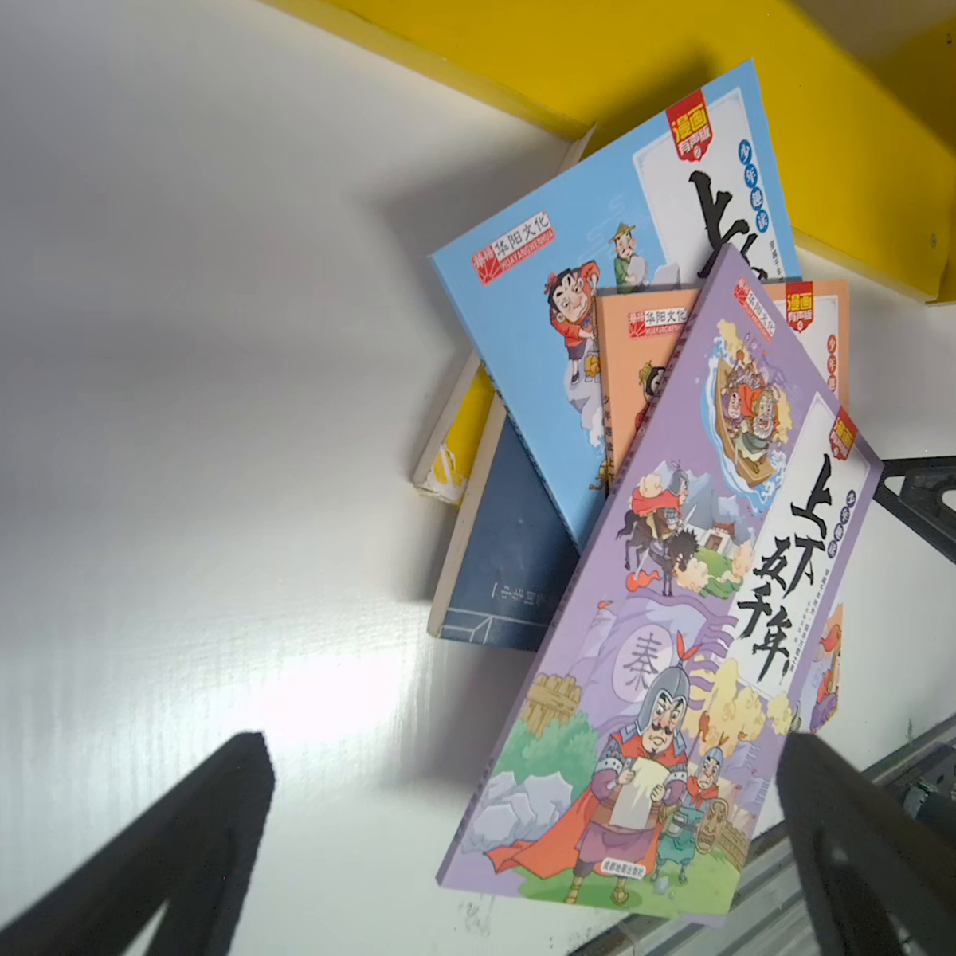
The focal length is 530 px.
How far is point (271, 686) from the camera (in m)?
0.163
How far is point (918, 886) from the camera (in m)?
0.064
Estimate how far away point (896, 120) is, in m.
0.346
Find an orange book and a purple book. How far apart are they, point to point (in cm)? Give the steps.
Orange book: pixel (641, 320), depth ≈ 19.7 cm
Purple book: pixel (615, 808), depth ≈ 20.8 cm
Offset in the image plane ≈ 17.6 cm
Depth offset = 20.8 - 19.7 = 1.1 cm
Total distance = sqrt(offset in the image plane^2 + depth offset^2) = sqrt(17.6^2 + 1.1^2) = 17.6 cm
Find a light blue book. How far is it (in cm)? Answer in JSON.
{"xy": [631, 221], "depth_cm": 19.6}
